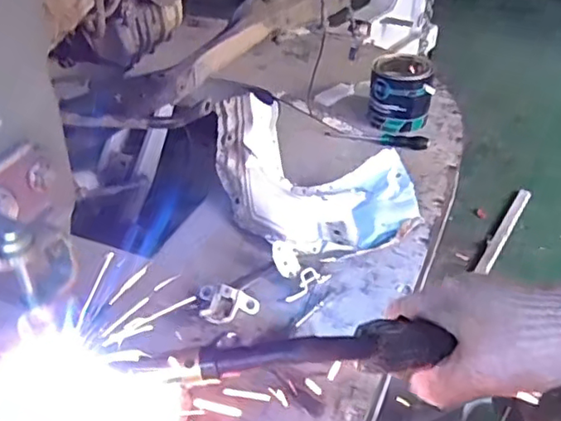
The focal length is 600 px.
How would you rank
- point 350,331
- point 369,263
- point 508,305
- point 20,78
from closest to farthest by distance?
point 20,78 < point 508,305 < point 350,331 < point 369,263

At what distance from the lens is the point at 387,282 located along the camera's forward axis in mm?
1121

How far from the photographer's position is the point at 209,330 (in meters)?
1.011

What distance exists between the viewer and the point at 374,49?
204.0 centimetres

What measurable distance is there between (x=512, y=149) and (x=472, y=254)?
71.7 cm

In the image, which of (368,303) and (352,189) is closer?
(368,303)

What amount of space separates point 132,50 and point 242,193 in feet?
1.177

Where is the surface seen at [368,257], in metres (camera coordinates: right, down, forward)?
(0.168, 0.090, 1.151)

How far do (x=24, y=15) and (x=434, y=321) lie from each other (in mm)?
329

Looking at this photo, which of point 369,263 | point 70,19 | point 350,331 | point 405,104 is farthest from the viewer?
point 405,104

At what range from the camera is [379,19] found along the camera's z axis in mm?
2206

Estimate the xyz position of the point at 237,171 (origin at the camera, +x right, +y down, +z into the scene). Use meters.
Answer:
(-0.092, -0.084, 1.278)

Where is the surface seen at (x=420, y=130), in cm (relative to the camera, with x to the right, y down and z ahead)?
(35.6, -20.3, 153.0)

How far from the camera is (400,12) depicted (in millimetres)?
2261

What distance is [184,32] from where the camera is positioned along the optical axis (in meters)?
2.261

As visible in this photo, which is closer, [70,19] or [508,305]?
[508,305]

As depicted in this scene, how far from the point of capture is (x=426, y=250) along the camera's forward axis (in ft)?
3.871

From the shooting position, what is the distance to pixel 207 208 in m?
1.311

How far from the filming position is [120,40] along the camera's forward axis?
1.050 meters

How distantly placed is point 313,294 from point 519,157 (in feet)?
5.312

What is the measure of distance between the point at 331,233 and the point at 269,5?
481mm

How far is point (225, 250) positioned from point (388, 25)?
1.395 meters
